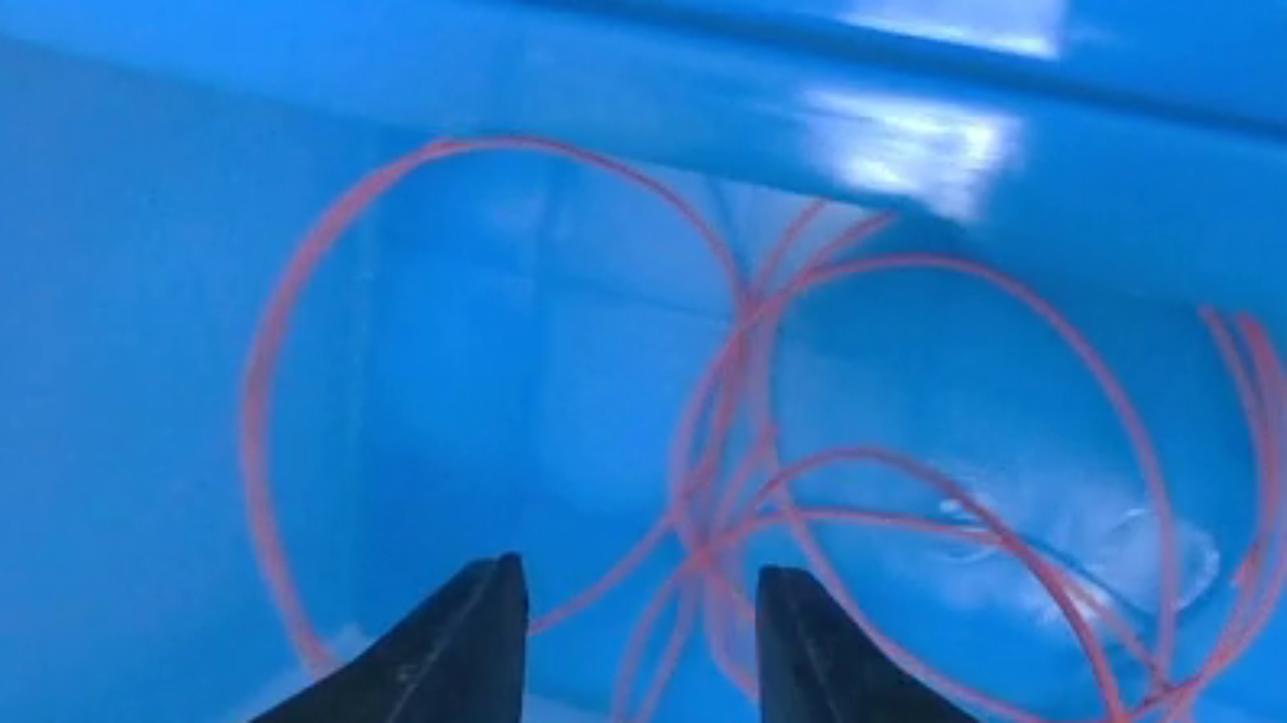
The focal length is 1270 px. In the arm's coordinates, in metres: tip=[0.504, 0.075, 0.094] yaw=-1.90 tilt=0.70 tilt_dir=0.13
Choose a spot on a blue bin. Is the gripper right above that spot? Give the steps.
Blue bin: at (4, 150)
Where the gripper would land: (796, 436)
Error right in the image: about -0.071 m
Error up in the image: about 0.051 m
Image right, in the arm's axes = (cos(yaw), sin(yaw)) = (cos(-1.90), sin(-1.90)) = (-0.323, -0.946)
Image up, in the arm's axes = (-sin(yaw), cos(yaw)) = (0.946, -0.323)
Move = error right * image right + error up * image up = -0.071 * (-0.323, -0.946) + 0.051 * (0.946, -0.323) = (0.071, 0.051) m
New position = tip + move = (0.504, 0.075) + (0.071, 0.051) = (0.575, 0.126) m
Length of the move = sqrt(0.071^2 + 0.051^2) = 0.087 m
Lined up (within 0.02 m)? 0.087 >= 0.02, so no
